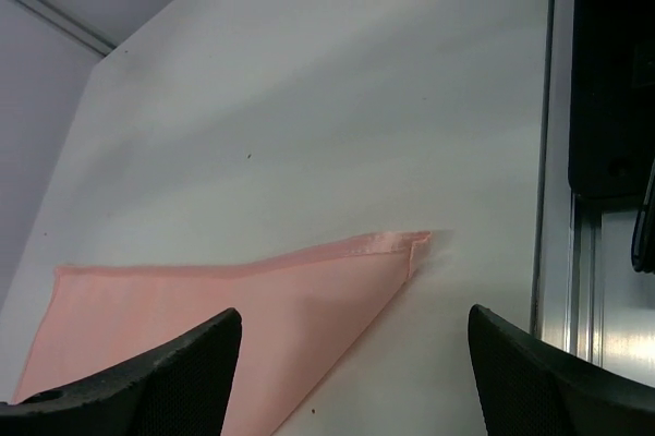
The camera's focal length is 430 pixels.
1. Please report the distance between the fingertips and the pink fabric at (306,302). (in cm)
roughly 7.3 cm
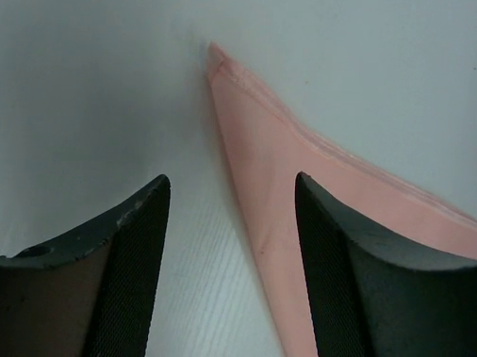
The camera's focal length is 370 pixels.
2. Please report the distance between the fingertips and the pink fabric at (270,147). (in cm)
roughly 5.2 cm
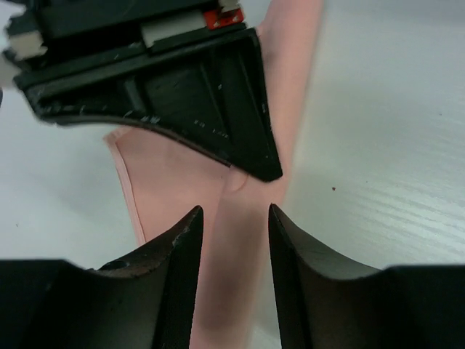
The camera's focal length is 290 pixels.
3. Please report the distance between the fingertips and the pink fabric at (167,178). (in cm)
roughly 8.7 cm
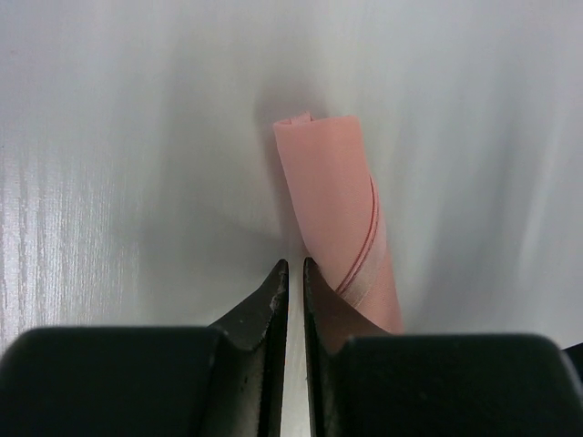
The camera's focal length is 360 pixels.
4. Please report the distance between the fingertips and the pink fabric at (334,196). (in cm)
roughly 3.4 cm
